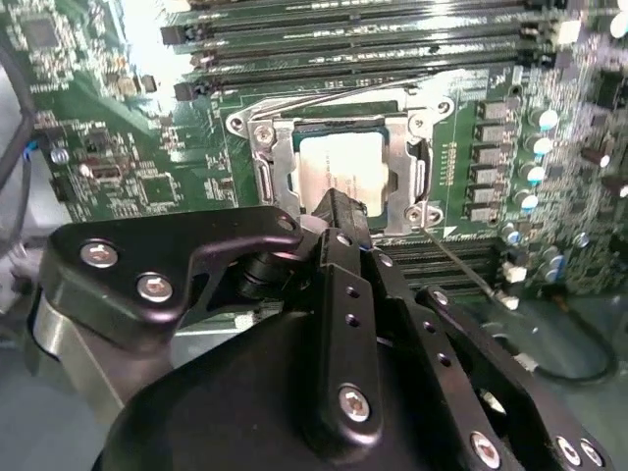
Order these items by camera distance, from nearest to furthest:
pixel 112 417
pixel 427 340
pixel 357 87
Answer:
1. pixel 112 417
2. pixel 427 340
3. pixel 357 87

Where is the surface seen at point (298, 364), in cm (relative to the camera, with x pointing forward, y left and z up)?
(7.4, 0.3, -2.5)

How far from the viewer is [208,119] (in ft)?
0.585

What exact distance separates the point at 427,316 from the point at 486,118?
113mm

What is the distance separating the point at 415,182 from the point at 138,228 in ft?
0.424

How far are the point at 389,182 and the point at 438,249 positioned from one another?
5.4 cm

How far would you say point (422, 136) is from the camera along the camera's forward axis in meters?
0.177

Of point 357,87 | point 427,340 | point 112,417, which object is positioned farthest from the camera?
point 357,87

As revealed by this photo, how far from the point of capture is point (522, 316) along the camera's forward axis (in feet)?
0.741

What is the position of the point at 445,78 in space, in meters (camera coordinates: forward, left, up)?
(0.169, -0.058, 0.068)

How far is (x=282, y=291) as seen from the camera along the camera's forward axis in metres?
0.112

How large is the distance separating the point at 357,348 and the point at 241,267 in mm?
45

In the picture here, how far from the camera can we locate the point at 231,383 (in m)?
0.063

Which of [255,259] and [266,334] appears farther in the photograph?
[255,259]

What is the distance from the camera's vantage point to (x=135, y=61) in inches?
6.51

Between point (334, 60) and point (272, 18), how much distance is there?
3.0 centimetres

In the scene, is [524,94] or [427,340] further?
[524,94]

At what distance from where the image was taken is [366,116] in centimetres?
17.6

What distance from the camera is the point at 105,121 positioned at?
0.585 ft

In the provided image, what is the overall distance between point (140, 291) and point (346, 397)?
0.128 feet

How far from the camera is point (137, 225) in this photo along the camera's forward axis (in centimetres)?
8.1

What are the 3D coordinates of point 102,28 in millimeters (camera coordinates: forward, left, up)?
(159, 87, 85)

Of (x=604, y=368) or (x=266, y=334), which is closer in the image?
(x=266, y=334)
